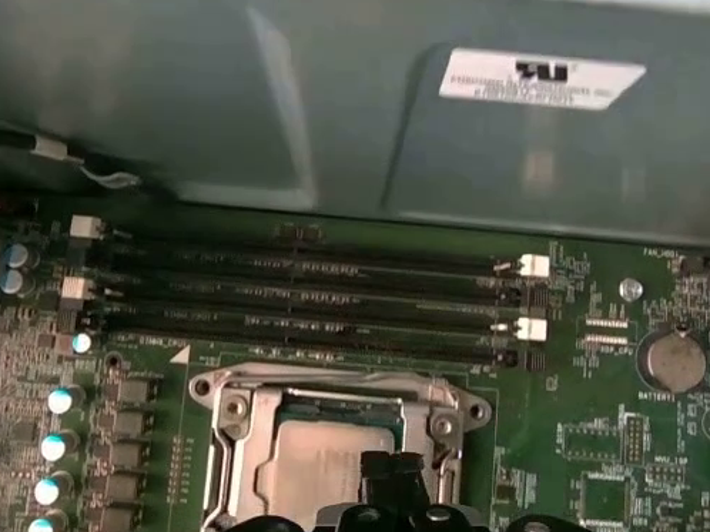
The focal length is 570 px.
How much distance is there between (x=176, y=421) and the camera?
0.192 metres

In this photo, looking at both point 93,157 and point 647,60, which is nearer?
point 647,60

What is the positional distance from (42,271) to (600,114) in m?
0.184

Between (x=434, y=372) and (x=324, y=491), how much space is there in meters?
0.053

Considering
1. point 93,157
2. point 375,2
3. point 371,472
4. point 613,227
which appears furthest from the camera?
point 613,227

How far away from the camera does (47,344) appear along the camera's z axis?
0.194 m

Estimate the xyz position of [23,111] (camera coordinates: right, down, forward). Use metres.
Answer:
(-0.081, -0.038, 0.136)

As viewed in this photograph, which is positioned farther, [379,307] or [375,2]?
[379,307]

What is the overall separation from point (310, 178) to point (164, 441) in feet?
0.333

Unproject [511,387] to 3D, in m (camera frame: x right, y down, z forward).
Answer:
(0.054, 0.042, 0.195)

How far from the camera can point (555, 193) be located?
157mm

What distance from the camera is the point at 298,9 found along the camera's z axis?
0.256 feet

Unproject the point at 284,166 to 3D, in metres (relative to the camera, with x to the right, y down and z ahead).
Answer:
(-0.020, -0.028, 0.161)

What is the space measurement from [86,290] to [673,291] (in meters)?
0.200

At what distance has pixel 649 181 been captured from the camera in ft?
0.457

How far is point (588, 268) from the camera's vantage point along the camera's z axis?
0.201 meters

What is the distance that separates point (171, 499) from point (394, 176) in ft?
0.425

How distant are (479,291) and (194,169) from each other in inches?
4.05

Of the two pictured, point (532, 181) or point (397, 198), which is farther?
point (397, 198)

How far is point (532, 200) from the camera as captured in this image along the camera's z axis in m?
0.166

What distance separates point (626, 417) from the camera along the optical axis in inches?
7.66

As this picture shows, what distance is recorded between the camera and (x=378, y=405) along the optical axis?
19.1cm

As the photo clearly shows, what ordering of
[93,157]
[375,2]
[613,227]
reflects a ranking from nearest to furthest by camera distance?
[375,2]
[93,157]
[613,227]
